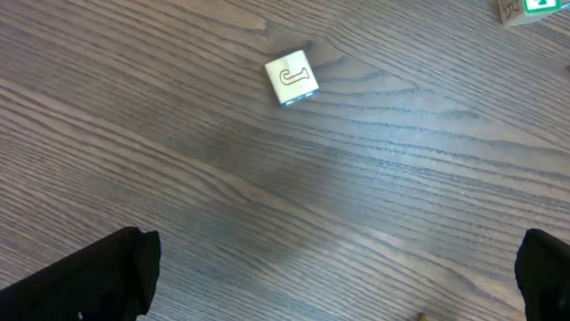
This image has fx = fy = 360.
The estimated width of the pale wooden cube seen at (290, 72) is 2.9 cm.
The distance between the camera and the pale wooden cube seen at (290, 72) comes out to 25.6 cm.
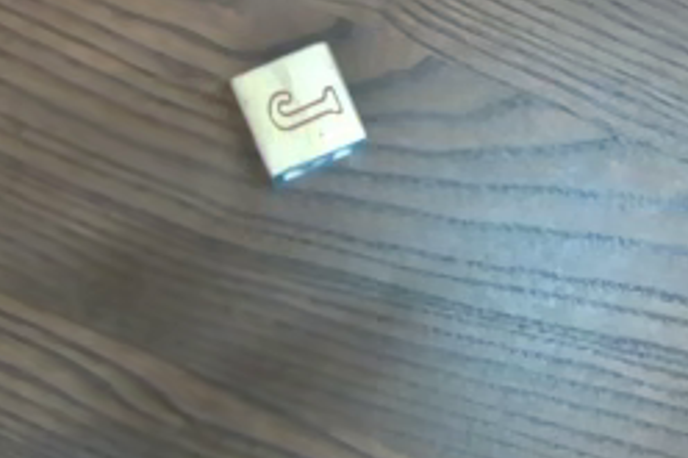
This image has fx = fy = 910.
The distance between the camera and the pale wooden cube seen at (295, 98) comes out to 25.6 cm.
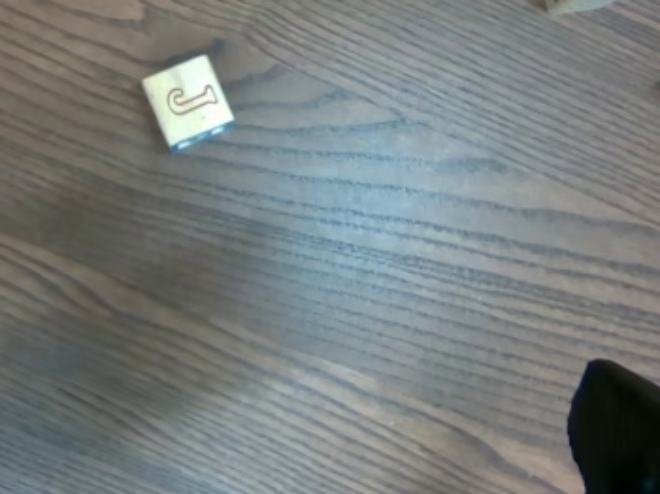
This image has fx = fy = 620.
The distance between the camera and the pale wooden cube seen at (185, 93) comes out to 25.6 cm.
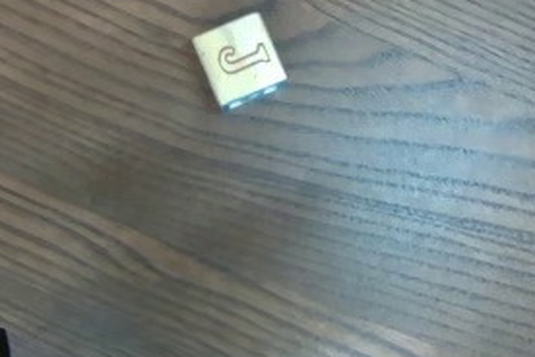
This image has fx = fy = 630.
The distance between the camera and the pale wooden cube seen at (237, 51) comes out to 25.6 cm.
